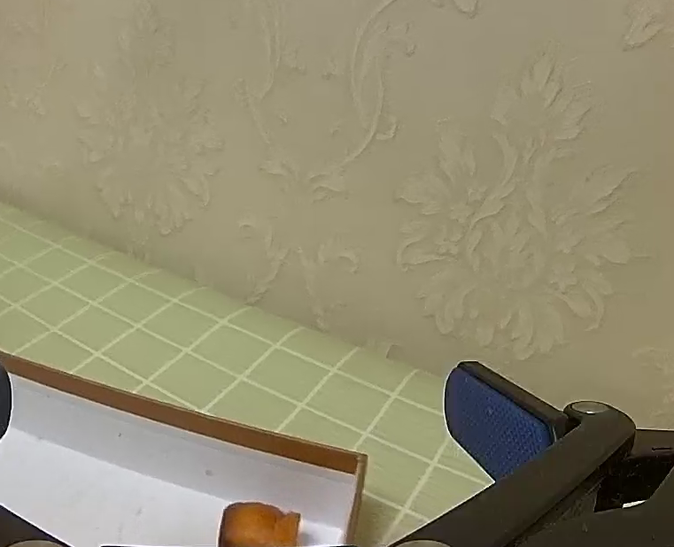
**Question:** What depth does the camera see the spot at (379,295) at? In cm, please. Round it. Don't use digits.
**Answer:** Forty-two centimetres

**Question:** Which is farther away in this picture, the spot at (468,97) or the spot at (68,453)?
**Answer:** The spot at (468,97)

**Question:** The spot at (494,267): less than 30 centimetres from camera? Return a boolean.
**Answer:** False

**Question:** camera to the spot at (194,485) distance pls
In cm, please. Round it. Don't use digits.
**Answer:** Twenty-eight centimetres

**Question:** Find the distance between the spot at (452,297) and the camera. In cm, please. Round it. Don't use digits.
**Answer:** Forty centimetres

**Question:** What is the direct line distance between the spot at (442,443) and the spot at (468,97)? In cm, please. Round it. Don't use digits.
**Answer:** Eighteen centimetres

